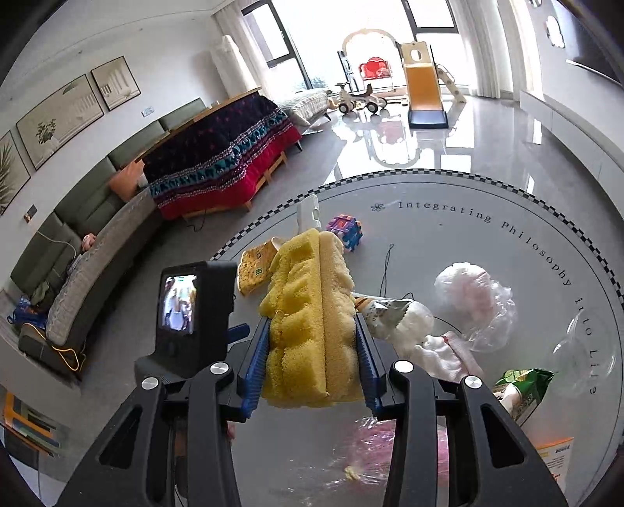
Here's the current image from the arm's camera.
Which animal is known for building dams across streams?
Beavers are known for building dams across streams.

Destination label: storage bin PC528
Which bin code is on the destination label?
PC528

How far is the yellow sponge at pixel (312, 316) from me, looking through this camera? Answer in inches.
4.2 inches

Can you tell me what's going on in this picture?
A black gripper holds a yellow sponge over a round grey table scattered with wrappers and plastic bags, in a living room with a sofa and a children's slide.

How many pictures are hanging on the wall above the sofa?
There are three pictures hanging above the sofa.

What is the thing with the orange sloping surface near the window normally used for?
It is a slide, used by children to slide down for fun.

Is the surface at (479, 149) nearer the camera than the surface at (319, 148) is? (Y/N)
Y

